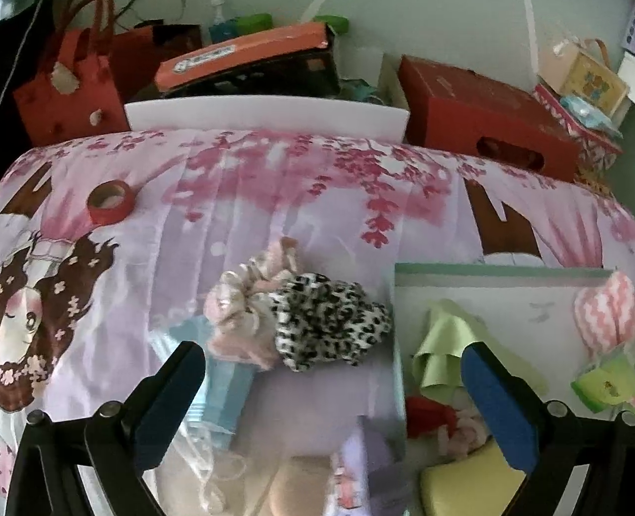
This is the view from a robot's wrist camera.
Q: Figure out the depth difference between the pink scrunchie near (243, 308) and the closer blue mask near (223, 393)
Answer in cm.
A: 2.7 cm.
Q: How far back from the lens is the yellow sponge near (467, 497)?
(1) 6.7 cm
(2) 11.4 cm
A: 2
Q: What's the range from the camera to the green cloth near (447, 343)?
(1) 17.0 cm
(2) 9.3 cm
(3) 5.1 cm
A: 1
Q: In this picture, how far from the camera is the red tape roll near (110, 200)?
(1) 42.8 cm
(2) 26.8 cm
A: 2
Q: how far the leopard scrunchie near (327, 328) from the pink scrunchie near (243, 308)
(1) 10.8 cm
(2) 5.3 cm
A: 2
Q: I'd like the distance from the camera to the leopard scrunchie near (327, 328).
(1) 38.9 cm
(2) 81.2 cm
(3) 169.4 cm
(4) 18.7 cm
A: 4
